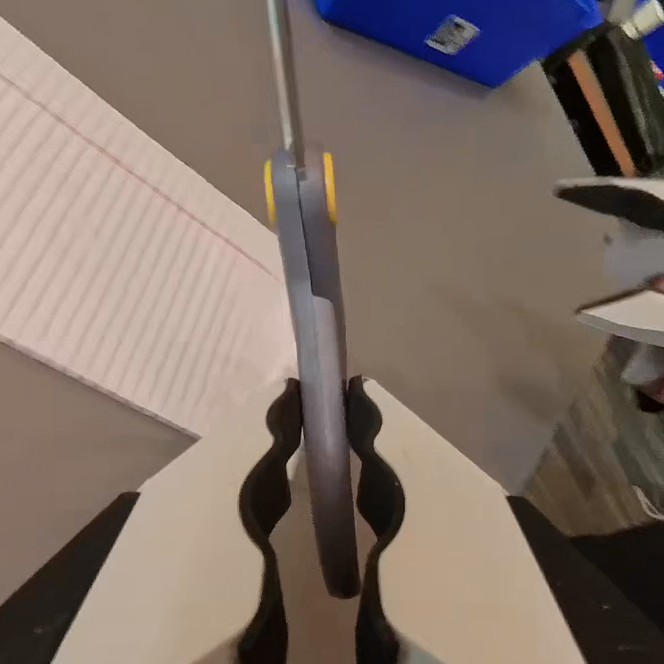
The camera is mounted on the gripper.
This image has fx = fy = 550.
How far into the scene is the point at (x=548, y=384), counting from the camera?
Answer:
Roughly 468 millimetres from the viewpoint.
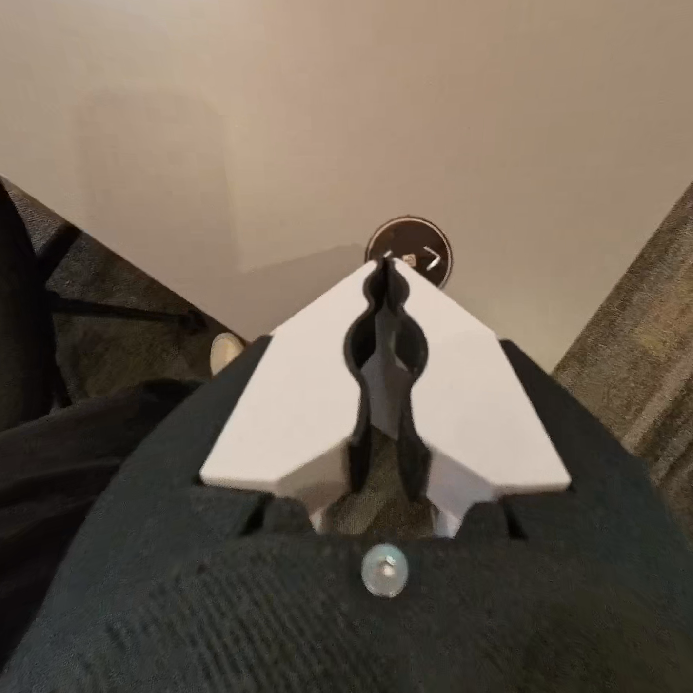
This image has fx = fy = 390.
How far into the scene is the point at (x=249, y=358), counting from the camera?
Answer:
Roughly 93 millimetres from the viewpoint.
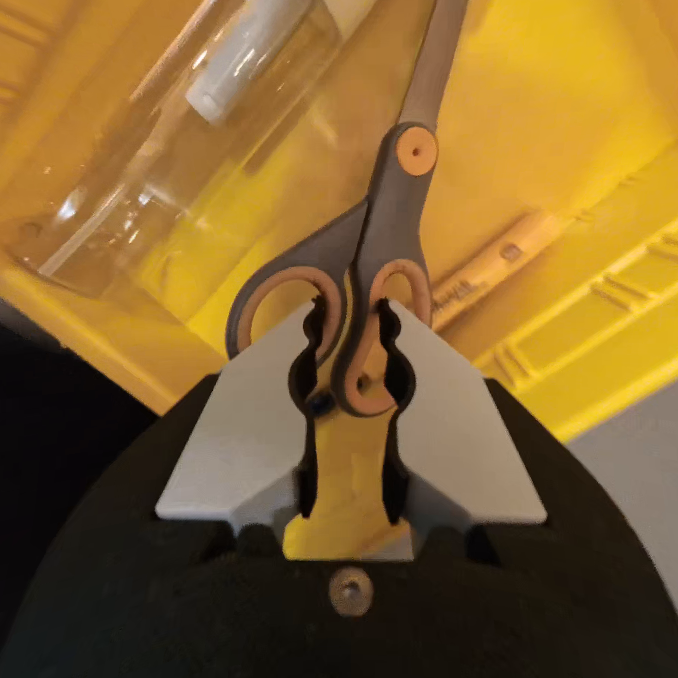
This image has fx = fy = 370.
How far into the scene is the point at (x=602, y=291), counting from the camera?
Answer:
Roughly 139 millimetres from the viewpoint.
